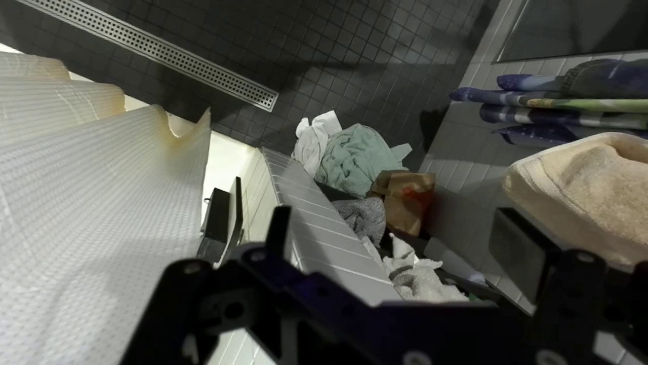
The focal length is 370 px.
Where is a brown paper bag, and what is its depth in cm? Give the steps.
Position in the image: (405, 198)
Edges: (368, 194), (429, 207)
Size in pixels = √((429 − 368)² + (207 − 194)²) = 62 px
Physical size ≈ 20.6 cm
Distance from the camera = focal length × physical size / size in pixels = 370 × 20.6 / 62 = 122.9 cm
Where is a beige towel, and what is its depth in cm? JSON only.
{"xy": [588, 188], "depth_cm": 52.2}
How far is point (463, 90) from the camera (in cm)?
103.1
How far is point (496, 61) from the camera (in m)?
1.231
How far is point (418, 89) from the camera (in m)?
1.361
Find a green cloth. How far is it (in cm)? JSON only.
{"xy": [357, 156], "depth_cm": 131.0}
